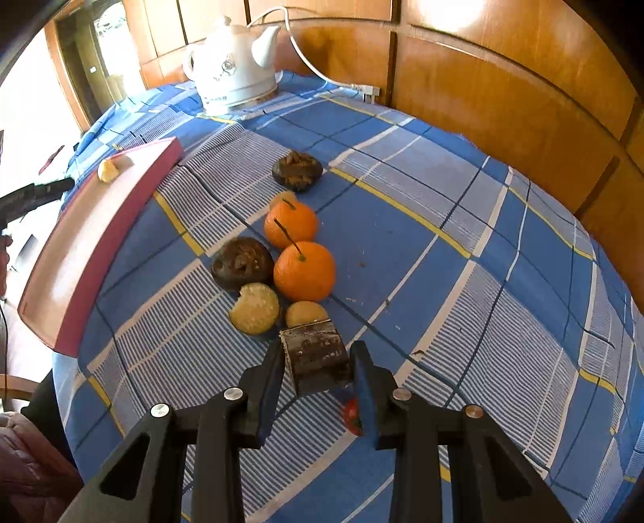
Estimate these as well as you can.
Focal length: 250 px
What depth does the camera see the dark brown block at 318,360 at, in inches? 4.2 inches
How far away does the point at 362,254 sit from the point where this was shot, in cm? 19.3 centimetres
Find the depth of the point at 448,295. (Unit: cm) 17.2 centimetres
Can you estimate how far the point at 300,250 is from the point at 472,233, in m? 0.166 metres
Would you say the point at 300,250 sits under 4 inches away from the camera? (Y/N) N
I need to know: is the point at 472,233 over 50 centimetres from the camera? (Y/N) N
